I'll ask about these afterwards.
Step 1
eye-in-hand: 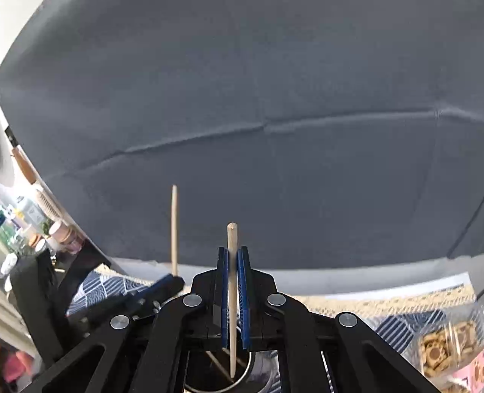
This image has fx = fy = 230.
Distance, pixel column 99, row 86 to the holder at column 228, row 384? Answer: Estimated: 0.40 metres.
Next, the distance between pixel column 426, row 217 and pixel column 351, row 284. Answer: 0.19 metres
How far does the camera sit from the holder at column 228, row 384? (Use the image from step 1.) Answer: It's about 0.19 metres away.
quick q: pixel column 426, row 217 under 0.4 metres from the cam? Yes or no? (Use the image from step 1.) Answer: Yes.
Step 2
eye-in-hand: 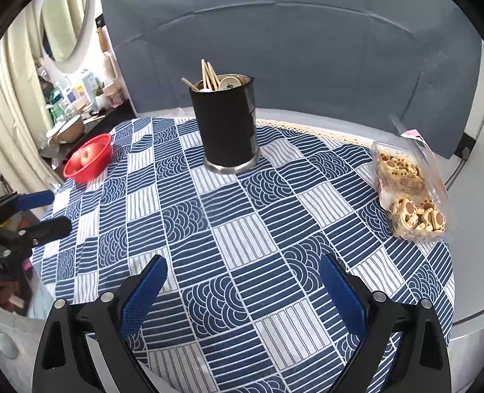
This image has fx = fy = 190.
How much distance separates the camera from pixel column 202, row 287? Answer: Roughly 0.23 metres.
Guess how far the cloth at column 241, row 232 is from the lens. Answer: Somewhere near 0.28 metres.
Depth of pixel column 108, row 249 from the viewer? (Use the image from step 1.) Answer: Looks like 0.58 metres.
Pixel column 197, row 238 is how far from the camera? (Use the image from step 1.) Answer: Close to 0.42 metres.
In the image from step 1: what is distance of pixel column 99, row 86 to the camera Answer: Pixel column 99, row 86 sits about 0.25 metres away.
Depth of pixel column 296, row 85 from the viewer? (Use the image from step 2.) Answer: I'd estimate 0.42 metres.
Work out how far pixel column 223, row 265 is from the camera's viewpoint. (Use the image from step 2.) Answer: 0.25 metres.
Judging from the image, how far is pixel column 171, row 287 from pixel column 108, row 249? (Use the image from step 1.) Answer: roughly 0.50 metres
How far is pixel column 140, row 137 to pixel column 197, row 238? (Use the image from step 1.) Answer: I get 0.22 metres.
